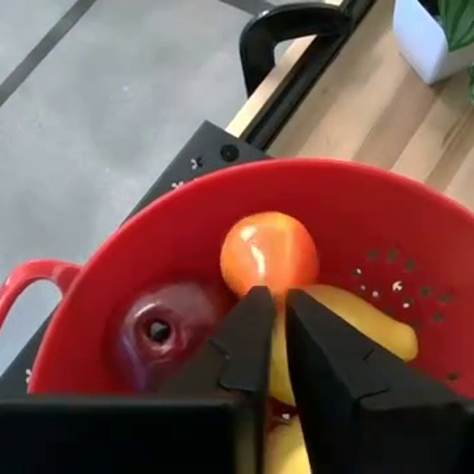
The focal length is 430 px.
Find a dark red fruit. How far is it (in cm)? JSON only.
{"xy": [173, 316], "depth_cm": 12.2}
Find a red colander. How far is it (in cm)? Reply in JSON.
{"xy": [410, 250], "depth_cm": 14.0}
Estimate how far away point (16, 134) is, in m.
1.487
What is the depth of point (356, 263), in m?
0.151
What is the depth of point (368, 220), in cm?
14.0
